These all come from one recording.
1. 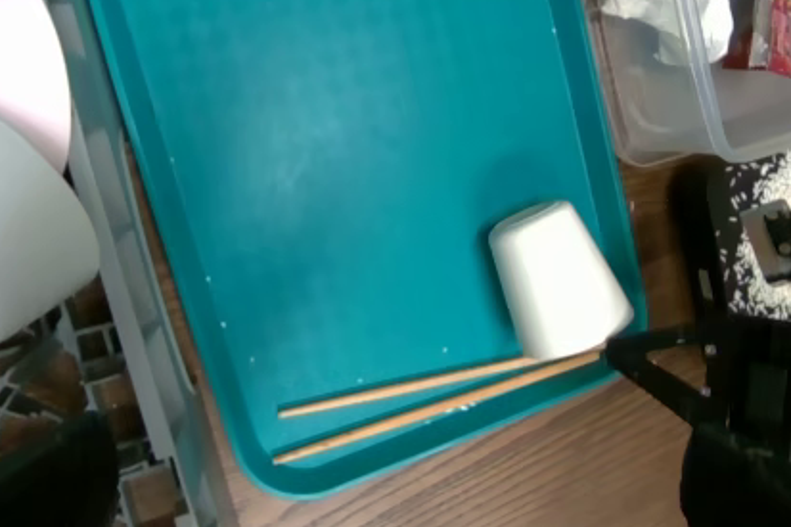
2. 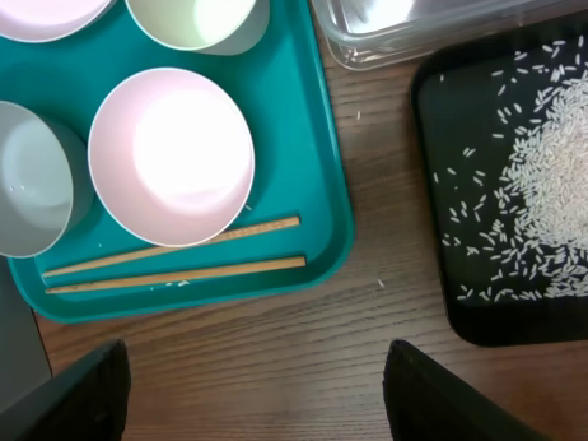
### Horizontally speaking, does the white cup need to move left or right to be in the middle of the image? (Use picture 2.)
Right.

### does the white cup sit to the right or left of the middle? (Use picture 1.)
Right.

